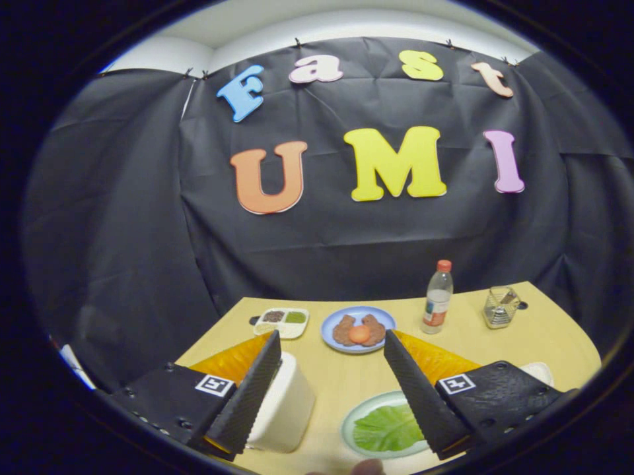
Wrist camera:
[request] Camera-to-small white tray at column 282, row 322 range? Give it in inches. Answer in a sentence.
[reply] In camera coordinates, the small white tray at column 282, row 322 has a depth of 23.4 inches.
[request] Estimate the real-world distance between the table at column 480, row 343 and the small white tray at column 282, row 322. Give it in inches. Answer in a sentence.
[reply] In the real scene, the table at column 480, row 343 and the small white tray at column 282, row 322 are separated by 22.5 inches, point to point.
[request] From pixel column 398, row 121, how far is the blue plate at column 328, row 329? Give it in inches. Answer in a sentence.
[reply] From pixel column 398, row 121 to the blue plate at column 328, row 329 it is 33.4 inches.
[request] Tell me if the table at column 480, row 343 is farther away than pixel column 302, row 196.
[reply] no
[request] Looking at this photo, what's the depth of the blue plate at column 328, row 329? Give it in inches. Answer in a sentence.
[reply] The distance between the lens and the blue plate at column 328, row 329 is 21.3 inches.
